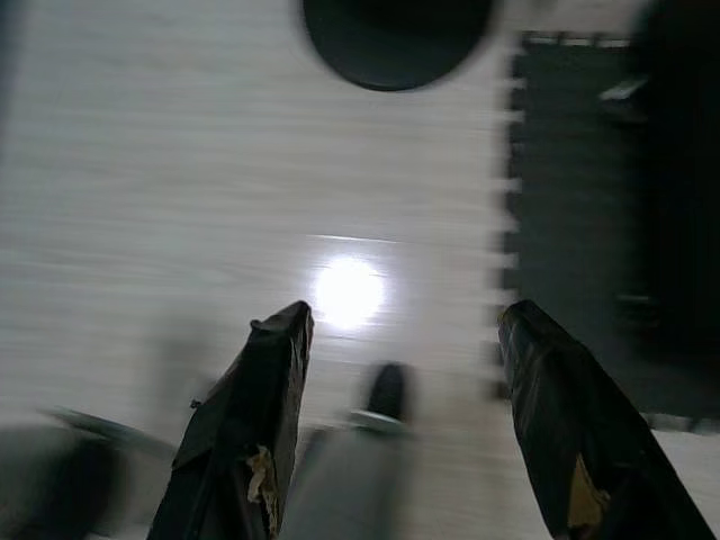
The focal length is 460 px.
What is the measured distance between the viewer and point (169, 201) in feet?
2.569

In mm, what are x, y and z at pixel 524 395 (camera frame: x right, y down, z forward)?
(32, 26, 88)

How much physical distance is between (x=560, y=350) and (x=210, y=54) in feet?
2.853

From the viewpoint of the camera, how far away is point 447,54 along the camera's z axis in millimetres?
753

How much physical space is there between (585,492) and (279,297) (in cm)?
66.8

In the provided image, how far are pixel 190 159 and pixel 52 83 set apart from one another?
12.50 inches

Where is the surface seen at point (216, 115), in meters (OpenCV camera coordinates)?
(-0.244, -0.254, 0.789)

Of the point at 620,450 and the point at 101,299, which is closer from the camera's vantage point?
the point at 620,450

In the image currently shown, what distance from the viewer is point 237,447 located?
0.063 metres

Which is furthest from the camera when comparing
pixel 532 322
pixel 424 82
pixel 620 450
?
pixel 424 82

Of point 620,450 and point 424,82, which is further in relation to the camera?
point 424,82

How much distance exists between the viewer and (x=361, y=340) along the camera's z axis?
66.5 centimetres

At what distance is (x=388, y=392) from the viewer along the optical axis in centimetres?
64.8

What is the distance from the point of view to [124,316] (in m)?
0.769

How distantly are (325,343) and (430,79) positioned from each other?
1.510 feet

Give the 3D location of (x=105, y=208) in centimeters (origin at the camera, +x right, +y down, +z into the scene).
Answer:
(-44.3, -9.4, 79.9)

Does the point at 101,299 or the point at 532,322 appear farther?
the point at 101,299

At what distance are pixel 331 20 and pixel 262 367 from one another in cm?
83.3

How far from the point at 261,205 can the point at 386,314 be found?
0.279 m

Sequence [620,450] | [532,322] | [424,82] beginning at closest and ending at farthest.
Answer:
[620,450] < [532,322] < [424,82]

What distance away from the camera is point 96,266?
0.790 meters

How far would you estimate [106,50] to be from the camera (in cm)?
83.2

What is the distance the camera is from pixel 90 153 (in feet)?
2.674
